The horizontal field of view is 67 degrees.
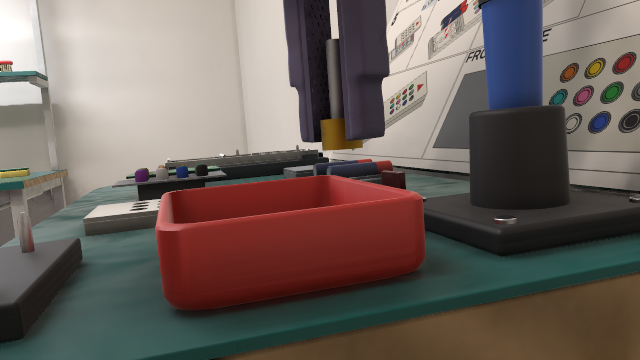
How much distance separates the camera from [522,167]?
15.1 cm

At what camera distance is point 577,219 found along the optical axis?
13.5 centimetres

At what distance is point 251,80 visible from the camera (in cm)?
219.4

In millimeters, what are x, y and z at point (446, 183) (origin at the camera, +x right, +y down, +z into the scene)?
(77, 2, 292)

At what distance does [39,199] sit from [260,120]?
43.18 inches

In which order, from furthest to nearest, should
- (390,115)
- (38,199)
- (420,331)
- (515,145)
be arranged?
(38,199), (390,115), (515,145), (420,331)

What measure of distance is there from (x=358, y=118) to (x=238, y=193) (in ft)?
0.240

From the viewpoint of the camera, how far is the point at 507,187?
0.153m

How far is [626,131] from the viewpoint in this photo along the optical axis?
20.0 cm

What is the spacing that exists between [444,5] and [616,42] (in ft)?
0.746

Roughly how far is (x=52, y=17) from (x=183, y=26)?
57.7 cm

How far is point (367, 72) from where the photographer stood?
0.220m

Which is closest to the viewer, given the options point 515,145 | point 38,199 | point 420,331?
point 420,331

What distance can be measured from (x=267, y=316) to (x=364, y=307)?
0.020 m

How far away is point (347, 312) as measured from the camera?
0.099m

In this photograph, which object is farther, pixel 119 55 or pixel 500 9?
pixel 119 55

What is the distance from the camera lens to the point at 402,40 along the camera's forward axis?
493mm

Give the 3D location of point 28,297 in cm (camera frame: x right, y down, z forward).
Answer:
(-6.3, 2.5, 10.4)

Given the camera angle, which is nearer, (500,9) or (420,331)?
(420,331)

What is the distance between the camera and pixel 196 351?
0.290ft

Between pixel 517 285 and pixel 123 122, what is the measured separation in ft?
8.042

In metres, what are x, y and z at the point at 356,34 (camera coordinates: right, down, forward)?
(0.017, -0.066, 0.219)

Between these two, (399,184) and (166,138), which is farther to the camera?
(166,138)
